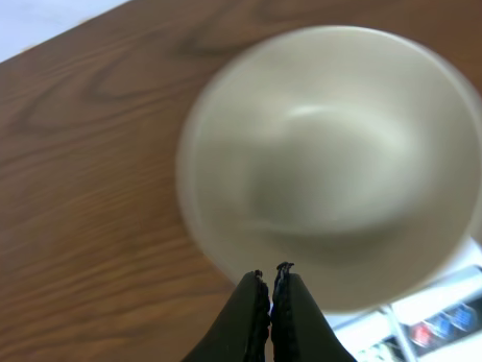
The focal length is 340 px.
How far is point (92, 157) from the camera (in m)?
0.33
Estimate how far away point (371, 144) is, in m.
0.25
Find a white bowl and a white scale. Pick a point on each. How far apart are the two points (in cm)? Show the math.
White bowl: pixel (340, 157), depth ≈ 25.3 cm
White scale: pixel (456, 321), depth ≈ 22.2 cm
Offset in the image plane ≈ 13.1 cm
Depth offset = 25.3 - 22.2 = 3.1 cm
Distance = sqrt(offset in the image plane^2 + depth offset^2) = sqrt(13.1^2 + 3.1^2) = 13.5 cm
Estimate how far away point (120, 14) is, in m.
0.39
